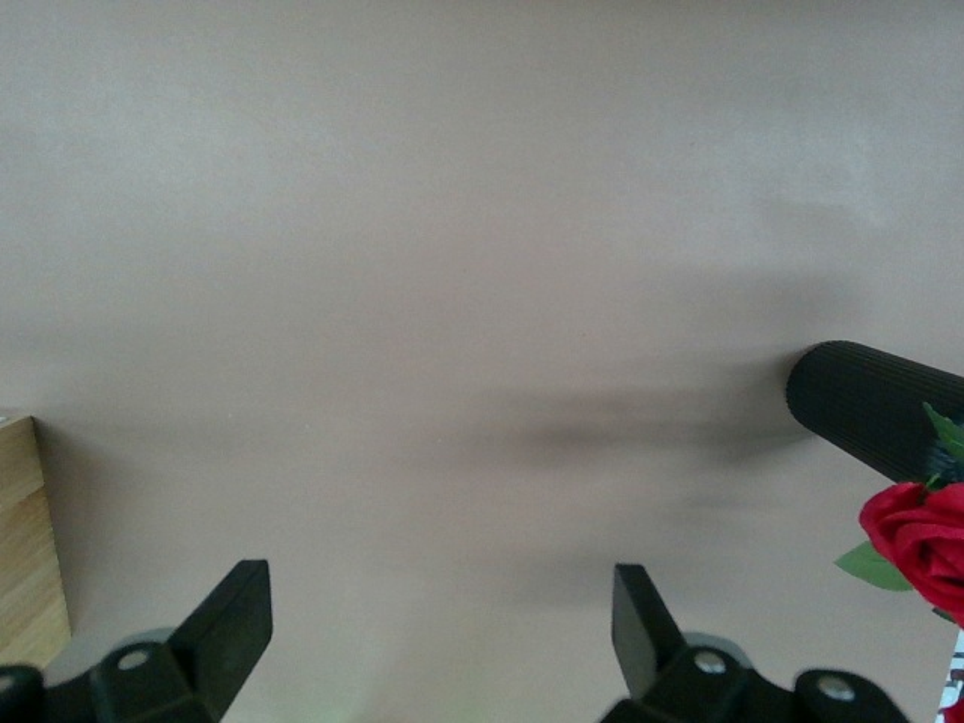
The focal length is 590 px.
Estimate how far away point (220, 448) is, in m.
0.586
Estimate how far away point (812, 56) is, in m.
0.512
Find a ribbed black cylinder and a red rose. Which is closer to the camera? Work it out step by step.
Ribbed black cylinder: pixel (859, 395), depth: about 47.3 cm
Red rose: pixel (912, 523), depth: about 24.3 cm
Depths: 24.3 < 47.3
Answer: red rose
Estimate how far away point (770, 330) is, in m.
0.571
